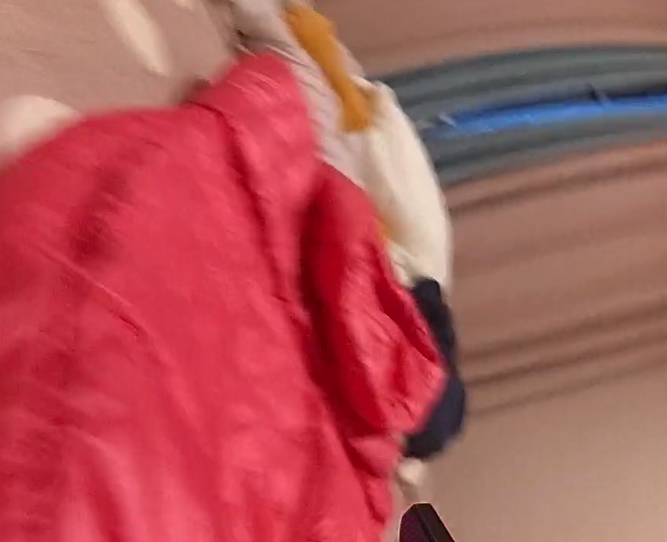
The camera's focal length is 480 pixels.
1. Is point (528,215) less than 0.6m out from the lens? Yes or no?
No
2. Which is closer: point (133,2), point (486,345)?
Point (133,2)
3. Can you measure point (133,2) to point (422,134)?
Roughly 1.32m
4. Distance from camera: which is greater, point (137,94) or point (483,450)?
Point (483,450)
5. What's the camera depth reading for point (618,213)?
Roughly 1.52m
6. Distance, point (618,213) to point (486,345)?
Roughly 0.71m
